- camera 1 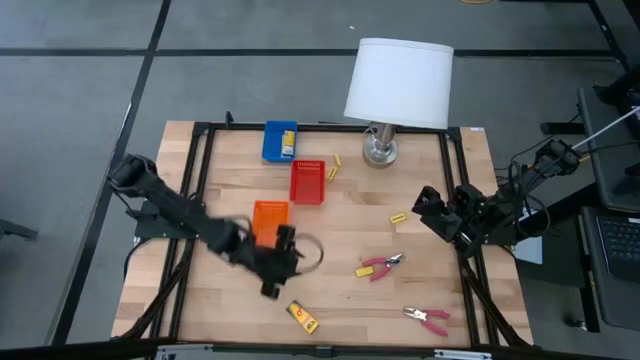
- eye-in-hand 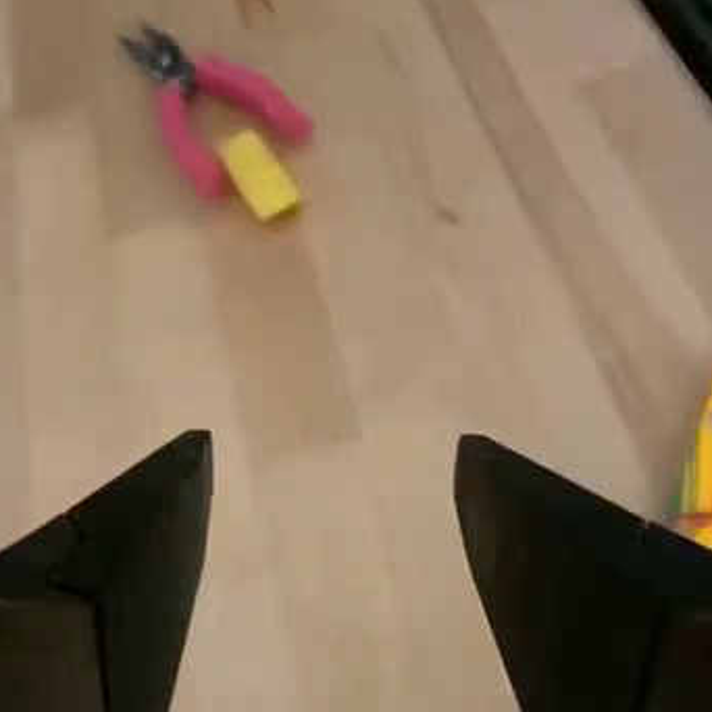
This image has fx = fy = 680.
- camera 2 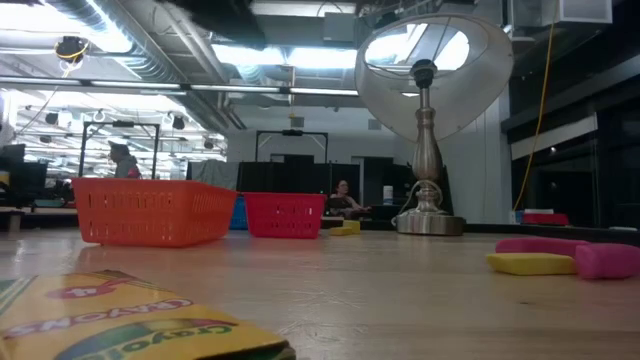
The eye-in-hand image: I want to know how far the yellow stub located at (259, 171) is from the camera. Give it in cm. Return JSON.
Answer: {"value_cm": 32.0}
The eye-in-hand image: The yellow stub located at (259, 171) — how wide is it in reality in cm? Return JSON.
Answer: {"value_cm": 2.5}
